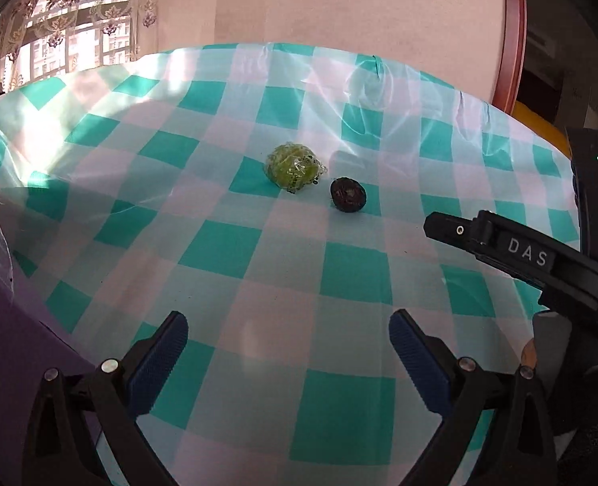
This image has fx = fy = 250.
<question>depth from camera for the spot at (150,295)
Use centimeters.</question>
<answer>15.6</answer>
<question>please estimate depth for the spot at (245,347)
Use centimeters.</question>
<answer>14.0</answer>
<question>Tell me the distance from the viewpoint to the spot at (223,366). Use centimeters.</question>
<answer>12.9</answer>
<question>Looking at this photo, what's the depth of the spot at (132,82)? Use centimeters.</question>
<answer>24.9</answer>
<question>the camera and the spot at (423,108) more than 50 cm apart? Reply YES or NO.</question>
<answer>NO</answer>
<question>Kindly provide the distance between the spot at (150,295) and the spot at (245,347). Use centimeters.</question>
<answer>8.2</answer>
